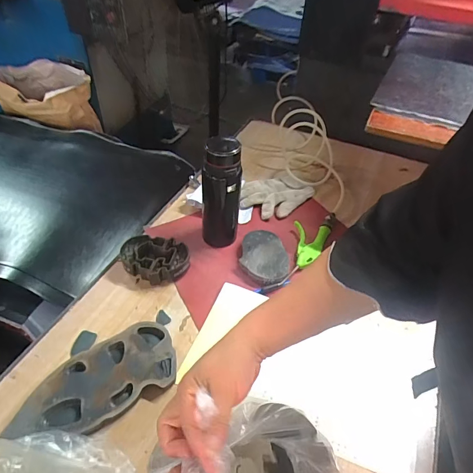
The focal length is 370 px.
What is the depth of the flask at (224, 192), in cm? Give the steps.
Edges: (221, 136), (221, 248)
Actual size ≈ 21.2 cm
Size in pixels = 248 - 136 = 112 px
Depth = focal length * actual size / size in pixels = 370 * 21.2 / 112 = 70.0 cm
